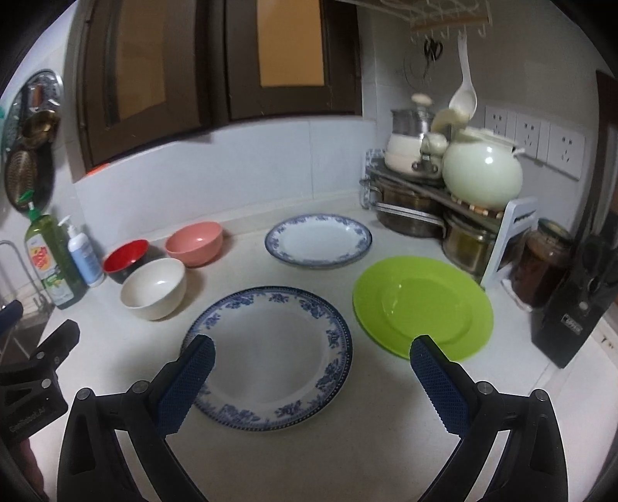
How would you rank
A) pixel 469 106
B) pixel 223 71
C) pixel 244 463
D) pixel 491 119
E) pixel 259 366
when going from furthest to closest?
pixel 223 71 > pixel 491 119 > pixel 469 106 > pixel 259 366 > pixel 244 463

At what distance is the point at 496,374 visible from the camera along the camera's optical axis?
0.209 meters

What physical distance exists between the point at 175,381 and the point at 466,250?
0.446m

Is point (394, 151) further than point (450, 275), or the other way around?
point (394, 151)

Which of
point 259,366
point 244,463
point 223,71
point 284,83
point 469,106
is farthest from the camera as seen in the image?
point 284,83

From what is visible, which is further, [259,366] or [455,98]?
[455,98]

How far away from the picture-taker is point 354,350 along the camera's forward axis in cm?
27.2

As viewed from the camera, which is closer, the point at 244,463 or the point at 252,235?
the point at 244,463

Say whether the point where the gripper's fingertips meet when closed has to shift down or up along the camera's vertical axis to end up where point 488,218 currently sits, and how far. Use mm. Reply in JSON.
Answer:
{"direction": "up", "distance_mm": 108}

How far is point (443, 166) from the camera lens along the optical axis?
33.9cm

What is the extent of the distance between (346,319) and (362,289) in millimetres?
53

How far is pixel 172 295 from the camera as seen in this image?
0.302 metres

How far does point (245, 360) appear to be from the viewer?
26.5cm

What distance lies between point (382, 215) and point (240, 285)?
348mm

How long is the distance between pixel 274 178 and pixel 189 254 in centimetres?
25.4

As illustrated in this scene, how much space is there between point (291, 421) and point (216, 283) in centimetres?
27.2

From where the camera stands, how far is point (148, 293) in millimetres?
348

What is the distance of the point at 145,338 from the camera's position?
0.934ft

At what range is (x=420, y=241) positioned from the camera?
474 millimetres

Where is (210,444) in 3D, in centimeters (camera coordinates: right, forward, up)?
(-10.3, 17.4, -18.1)

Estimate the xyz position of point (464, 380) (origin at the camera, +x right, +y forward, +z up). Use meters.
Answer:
(0.055, 0.066, -0.042)

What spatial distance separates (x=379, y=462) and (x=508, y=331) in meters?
0.266

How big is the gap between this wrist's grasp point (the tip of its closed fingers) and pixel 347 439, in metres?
0.145

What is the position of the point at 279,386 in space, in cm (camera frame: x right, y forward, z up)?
(-3.6, 23.7, -13.3)

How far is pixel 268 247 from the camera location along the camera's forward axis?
449mm

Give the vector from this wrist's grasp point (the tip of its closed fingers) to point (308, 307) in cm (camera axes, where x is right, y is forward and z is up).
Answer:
(-0.7, 19.5, -2.1)

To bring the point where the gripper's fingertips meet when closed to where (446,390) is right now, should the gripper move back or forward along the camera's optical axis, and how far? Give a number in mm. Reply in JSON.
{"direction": "back", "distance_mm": 60}
